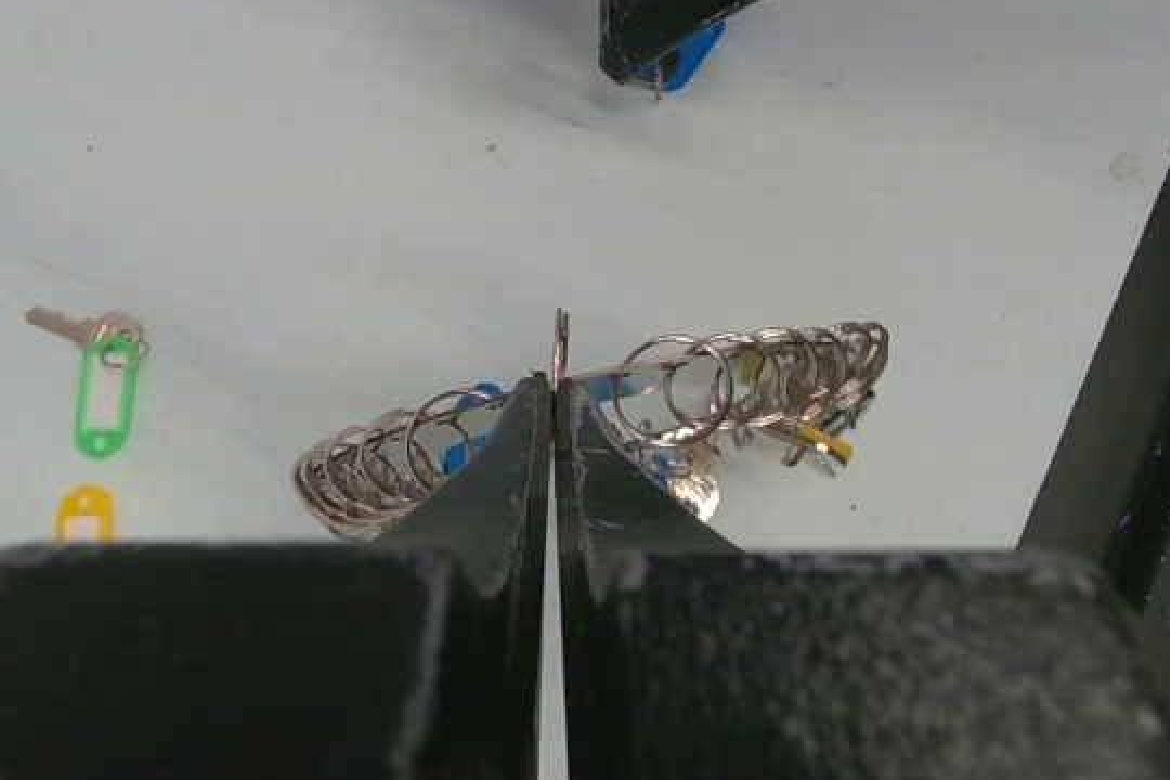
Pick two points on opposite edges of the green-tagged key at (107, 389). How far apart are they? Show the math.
Actual span ≈ 5.0 cm
Edges: (100, 458), (114, 336)
Span in the image = √((114 − 100)² + (458 − 336)²) = 123 px
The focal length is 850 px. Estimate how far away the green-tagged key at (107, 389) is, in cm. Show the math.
Distance = focal length × actual span / span in the image = 850 × 5.0 / 123 = 34.6 cm
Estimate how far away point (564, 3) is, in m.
0.381
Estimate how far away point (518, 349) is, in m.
0.334
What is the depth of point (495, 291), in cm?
34.2
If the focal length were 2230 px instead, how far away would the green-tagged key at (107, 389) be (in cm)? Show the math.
Distance = focal length × actual span / span in the image = 2230 × 5.0 / 123 = 90.7 cm
